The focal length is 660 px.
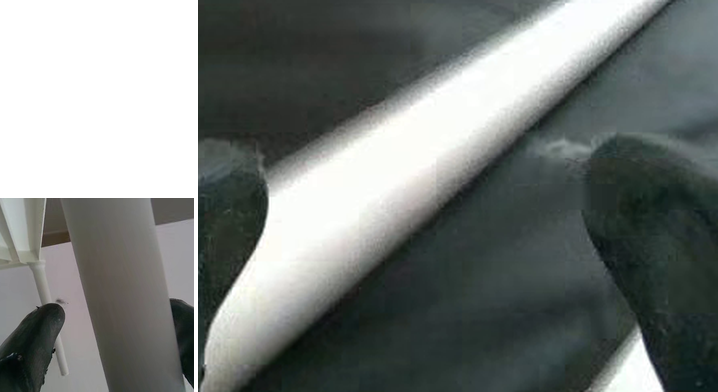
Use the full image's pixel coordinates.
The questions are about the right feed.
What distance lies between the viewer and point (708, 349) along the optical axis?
7.9 cm

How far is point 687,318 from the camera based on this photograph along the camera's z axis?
82 mm

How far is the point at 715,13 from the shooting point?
1.329 feet

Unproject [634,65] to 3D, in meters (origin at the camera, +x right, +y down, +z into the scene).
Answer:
(0.092, -0.069, 0.352)

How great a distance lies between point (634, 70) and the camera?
1.147 ft

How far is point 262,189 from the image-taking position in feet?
0.314

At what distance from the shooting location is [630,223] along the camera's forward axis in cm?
9.3

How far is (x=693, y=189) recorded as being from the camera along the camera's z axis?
0.078 m

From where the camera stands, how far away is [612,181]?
0.096m

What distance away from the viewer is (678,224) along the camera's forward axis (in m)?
0.080
